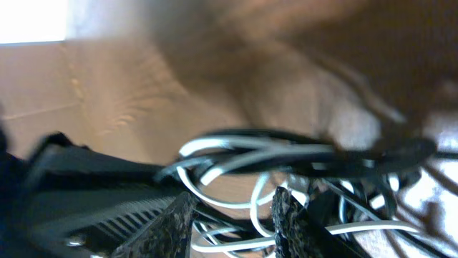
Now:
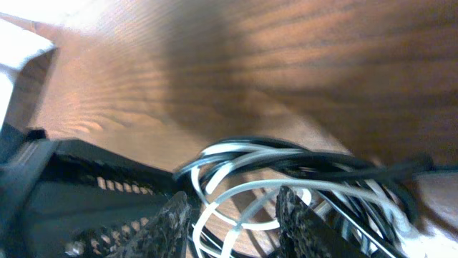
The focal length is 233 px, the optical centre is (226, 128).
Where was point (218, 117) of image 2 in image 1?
[207, 82]
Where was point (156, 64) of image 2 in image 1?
[152, 49]
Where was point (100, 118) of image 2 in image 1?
[130, 110]
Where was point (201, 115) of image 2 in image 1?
[195, 84]
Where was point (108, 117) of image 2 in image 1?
[135, 107]
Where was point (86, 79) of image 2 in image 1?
[110, 80]
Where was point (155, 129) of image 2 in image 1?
[168, 107]
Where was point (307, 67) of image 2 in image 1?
[258, 12]
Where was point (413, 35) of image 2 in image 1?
out of view
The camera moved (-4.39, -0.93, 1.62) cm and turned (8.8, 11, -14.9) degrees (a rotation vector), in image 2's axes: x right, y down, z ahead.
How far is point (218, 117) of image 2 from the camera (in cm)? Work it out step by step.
Match in image 1: (207, 82)
Lens distortion: small
With the camera's turn undone = (207, 82) rotated by (-8.8, -11, 14.9) degrees = (170, 108)
Parallax in x = 170 − 218 = -48 px
Pixels from centre = 170 − 226 = -56 px
Depth = (focal length × move right − pixels from centre × move ahead) / parallax = (233 × (-4.39) − (-56) × 1.62) / (-48) = (-1022.87 − (-90.72)) / (-48) = -932.15 / (-48) = 19.4 cm
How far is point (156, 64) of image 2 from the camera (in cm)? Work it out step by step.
Match in image 1: (152, 49)
Lens distortion: small
With the camera's turn undone = (152, 49) rotated by (-8.8, -11, 14.9) degrees = (124, 60)
Parallax in x = 124 − 156 = -32 px
Pixels from centre = 124 − 226 = -102 px
Depth = (focal length × move right − pixels from centre × move ahead) / parallax = (233 × (-4.39) − (-102) × 1.62) / (-32) = (-1022.87 − (-165.24)) / (-32) = -857.63 / (-32) = 26.8 cm
